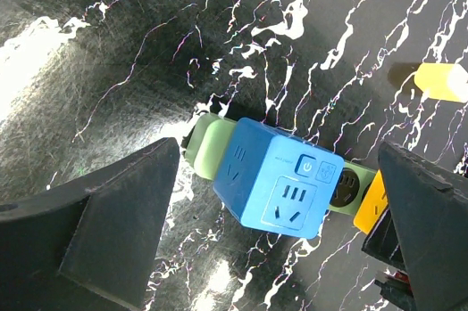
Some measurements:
<question>Someone wants to drag the yellow plug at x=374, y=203 to the blue cube at x=277, y=179. Do they drag it right or left in the picture?
A: right
B: left</question>
<answer>B</answer>
<question>The green power strip is the target. Which way does the yellow plug have to move in the image to reach it, right or left?
A: right
B: left</question>
<answer>B</answer>
<question>Which way in the image, up or down, should the robot move the green power strip to put it at the blue cube at x=277, y=179?
A: down
B: up</question>
<answer>A</answer>
